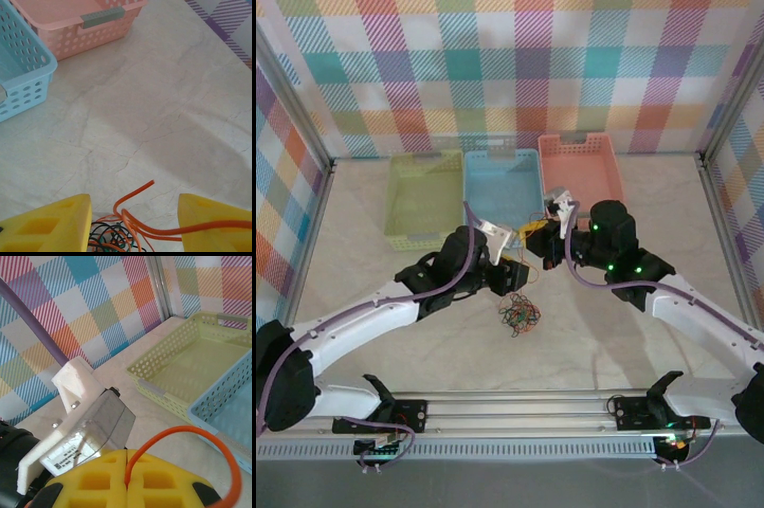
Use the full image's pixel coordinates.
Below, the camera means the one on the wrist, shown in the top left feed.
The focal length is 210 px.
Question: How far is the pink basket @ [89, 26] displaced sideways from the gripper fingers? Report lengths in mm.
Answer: left 62 mm

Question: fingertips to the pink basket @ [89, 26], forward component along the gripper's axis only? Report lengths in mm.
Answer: 253 mm

